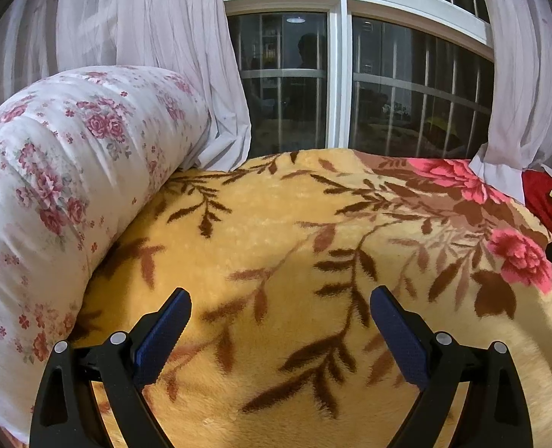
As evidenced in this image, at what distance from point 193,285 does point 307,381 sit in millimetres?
151

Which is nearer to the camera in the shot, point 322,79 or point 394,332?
point 394,332

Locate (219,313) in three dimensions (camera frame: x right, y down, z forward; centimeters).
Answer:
(-5.4, 8.6, 20.9)

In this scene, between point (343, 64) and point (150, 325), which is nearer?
point (150, 325)

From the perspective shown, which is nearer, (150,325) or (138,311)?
(150,325)

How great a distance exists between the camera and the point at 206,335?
0.19 meters

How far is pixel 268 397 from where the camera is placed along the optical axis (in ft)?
0.46

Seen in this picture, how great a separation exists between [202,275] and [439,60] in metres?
0.81

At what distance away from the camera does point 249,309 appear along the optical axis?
21.3cm

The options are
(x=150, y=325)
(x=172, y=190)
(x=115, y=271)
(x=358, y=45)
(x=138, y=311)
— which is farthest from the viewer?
(x=358, y=45)

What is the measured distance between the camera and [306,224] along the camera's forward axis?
0.33m

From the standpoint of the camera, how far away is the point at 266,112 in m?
0.62

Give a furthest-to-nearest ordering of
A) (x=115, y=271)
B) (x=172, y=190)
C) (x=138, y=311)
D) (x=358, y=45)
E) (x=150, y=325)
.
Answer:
(x=358, y=45)
(x=172, y=190)
(x=115, y=271)
(x=138, y=311)
(x=150, y=325)

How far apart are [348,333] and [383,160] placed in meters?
0.46

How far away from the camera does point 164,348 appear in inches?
3.07

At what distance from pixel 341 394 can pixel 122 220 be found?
0.980 feet

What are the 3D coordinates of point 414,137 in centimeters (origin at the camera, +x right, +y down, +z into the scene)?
(42.6, -27.0, 59.9)

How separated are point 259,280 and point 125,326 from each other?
0.16 metres

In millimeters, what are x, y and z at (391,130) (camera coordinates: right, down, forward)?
(345, -283, 600)

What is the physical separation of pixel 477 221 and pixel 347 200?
27.6 cm

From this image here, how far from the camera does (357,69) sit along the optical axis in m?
0.52

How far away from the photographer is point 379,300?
10.0cm

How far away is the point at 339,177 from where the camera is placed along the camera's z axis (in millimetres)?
445
